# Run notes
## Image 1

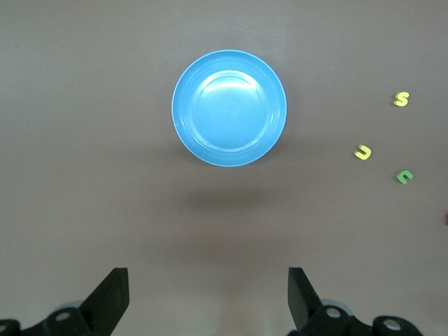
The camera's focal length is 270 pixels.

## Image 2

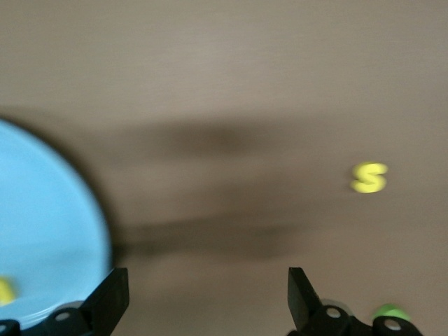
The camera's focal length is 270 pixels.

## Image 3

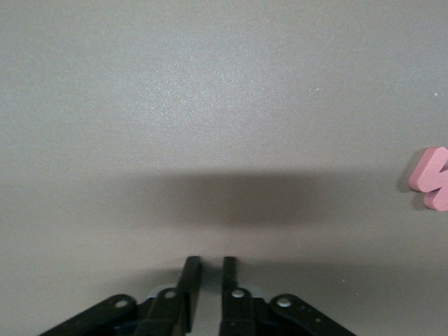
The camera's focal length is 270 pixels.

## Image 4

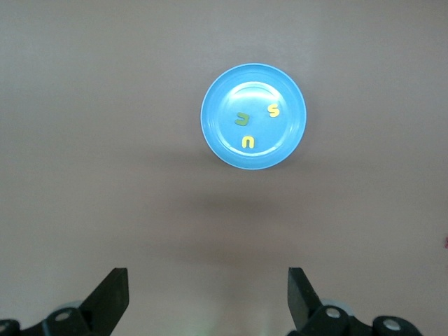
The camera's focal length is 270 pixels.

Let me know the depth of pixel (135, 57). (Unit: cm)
52.5
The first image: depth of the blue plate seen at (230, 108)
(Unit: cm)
48.5
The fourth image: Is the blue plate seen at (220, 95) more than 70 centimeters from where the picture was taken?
No.
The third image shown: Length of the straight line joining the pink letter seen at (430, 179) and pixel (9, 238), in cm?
23.7
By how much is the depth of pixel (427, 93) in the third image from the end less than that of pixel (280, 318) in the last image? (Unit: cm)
43.1
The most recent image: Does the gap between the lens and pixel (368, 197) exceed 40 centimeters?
Yes.
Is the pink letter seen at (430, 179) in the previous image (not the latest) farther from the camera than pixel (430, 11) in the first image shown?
No.
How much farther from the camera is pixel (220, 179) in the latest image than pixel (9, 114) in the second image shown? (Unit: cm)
37.3
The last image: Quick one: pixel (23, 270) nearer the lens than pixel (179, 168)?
No.
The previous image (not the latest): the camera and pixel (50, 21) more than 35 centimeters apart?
No.
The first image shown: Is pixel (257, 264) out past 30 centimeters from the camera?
Yes.
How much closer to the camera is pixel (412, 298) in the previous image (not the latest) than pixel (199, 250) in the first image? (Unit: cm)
41.0
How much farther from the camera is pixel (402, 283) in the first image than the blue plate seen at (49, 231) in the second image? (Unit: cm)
36.3
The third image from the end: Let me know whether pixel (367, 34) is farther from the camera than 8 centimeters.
Yes.
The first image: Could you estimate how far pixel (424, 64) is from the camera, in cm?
46.0
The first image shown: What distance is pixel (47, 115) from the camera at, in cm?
50.0
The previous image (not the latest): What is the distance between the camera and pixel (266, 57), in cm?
14.4
